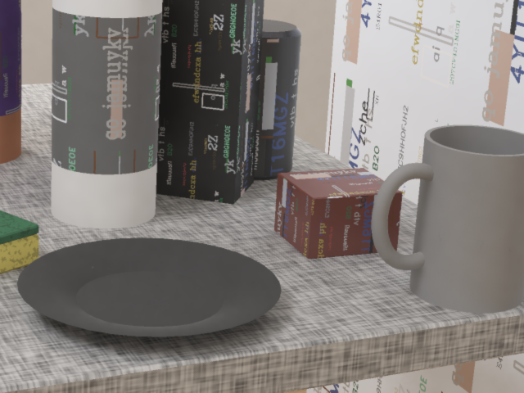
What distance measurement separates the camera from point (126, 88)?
2.806ft

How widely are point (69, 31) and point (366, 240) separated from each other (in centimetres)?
24.8

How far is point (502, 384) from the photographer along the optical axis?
3.935 ft

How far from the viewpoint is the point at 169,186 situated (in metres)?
0.960

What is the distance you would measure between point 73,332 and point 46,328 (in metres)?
0.016

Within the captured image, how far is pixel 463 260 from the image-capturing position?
76.5 cm

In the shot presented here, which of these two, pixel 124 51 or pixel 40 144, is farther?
pixel 40 144

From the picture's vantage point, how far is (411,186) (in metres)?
1.318

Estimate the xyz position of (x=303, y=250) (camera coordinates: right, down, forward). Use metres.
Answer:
(0.028, 0.037, 0.852)

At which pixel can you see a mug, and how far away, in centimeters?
(463, 219), 75.8 centimeters

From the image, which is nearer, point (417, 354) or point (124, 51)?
point (417, 354)

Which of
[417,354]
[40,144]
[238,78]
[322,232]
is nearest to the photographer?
[417,354]

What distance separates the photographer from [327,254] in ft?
2.791

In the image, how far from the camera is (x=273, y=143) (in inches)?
39.55

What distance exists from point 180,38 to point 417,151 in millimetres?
445

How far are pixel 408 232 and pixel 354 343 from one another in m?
0.198

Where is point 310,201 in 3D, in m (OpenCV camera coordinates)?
(0.033, 0.003, 0.836)

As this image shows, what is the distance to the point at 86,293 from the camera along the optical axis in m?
0.757
